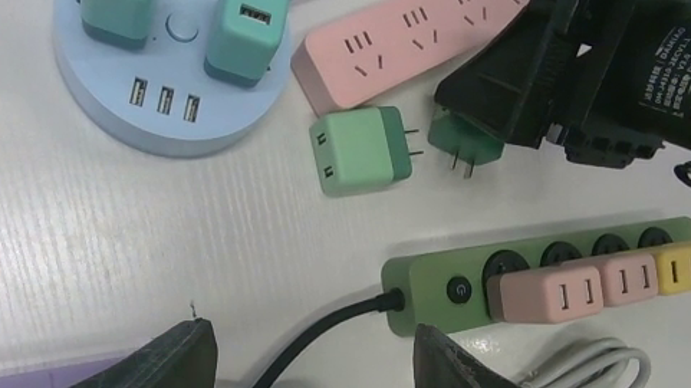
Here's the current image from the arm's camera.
Input: With the camera turning rightward, would whatever is at the centre of the current view leave the shot later or earlier than the round blue socket hub?
Output: later
Input: In the camera's view, which direction should the gripper travel to get farther from the round blue socket hub, right or left?
Output: right
